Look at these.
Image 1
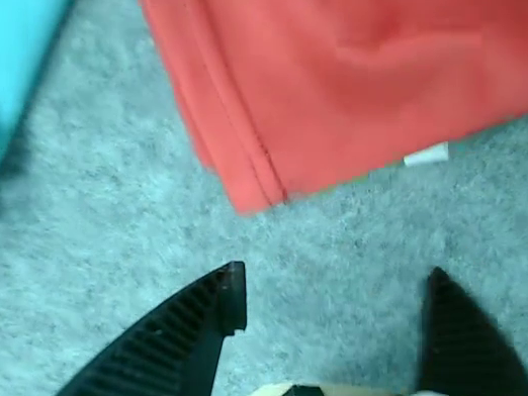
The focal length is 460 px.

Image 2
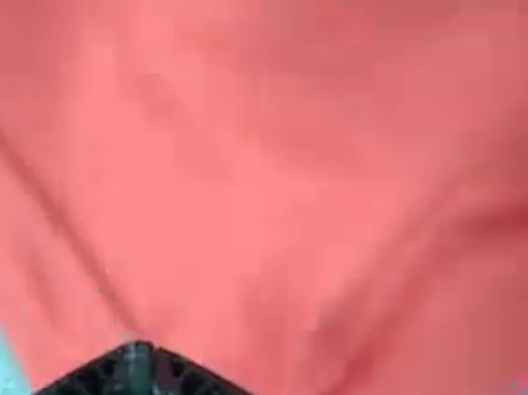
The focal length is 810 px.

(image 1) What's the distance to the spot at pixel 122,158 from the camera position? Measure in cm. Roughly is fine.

16

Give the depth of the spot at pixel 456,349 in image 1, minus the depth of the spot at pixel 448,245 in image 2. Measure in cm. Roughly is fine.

-9

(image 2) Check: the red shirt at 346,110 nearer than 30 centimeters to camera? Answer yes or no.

yes

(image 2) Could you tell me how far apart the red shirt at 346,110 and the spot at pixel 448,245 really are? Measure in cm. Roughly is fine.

4

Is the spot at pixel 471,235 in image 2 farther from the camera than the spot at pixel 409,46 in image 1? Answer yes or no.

yes

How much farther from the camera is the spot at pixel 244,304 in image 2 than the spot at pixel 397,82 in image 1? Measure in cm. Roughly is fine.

4

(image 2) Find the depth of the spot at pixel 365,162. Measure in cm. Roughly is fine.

17

